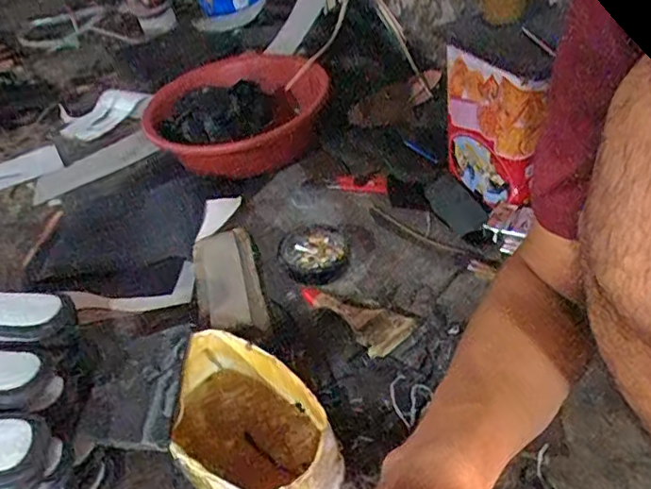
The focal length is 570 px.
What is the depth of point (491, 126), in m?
0.79
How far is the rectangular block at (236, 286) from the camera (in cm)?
79.1
